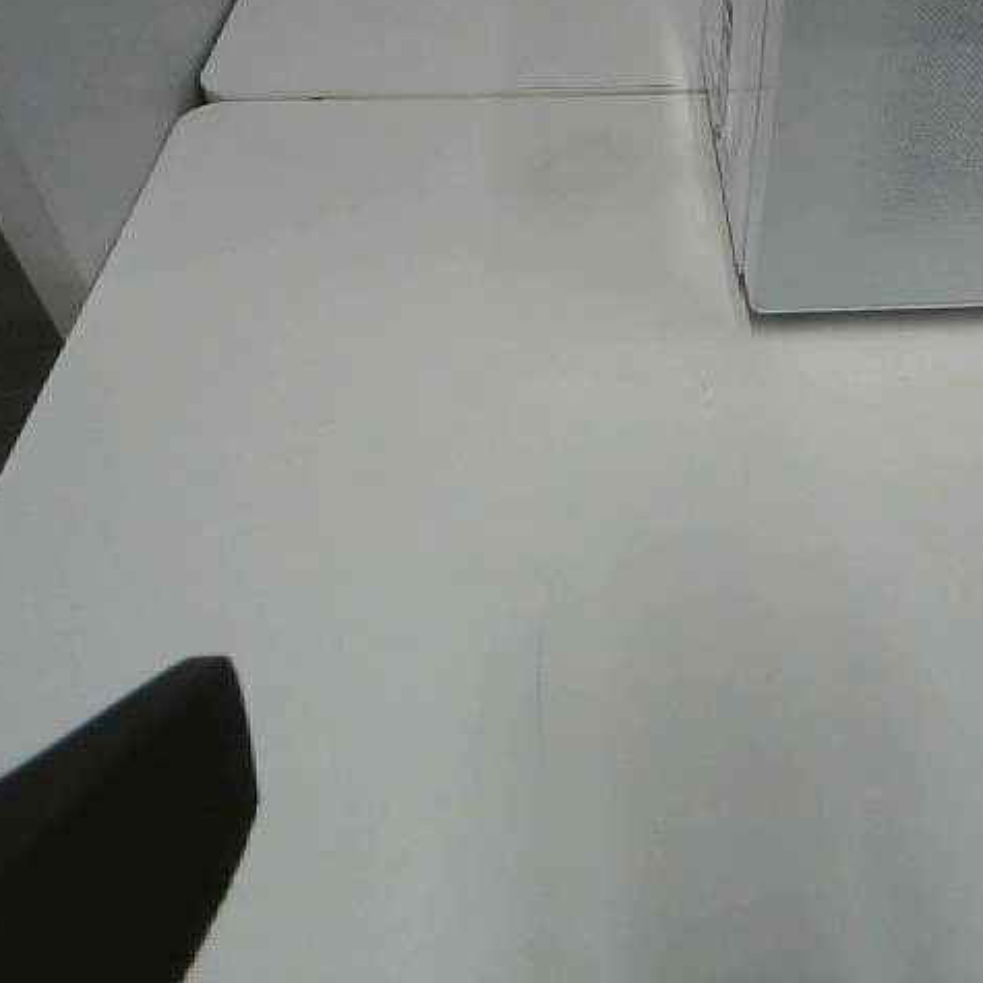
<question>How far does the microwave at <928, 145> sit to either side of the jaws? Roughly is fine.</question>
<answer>13 centimeters to the right</answer>
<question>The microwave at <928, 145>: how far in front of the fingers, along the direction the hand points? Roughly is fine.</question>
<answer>37 centimeters</answer>
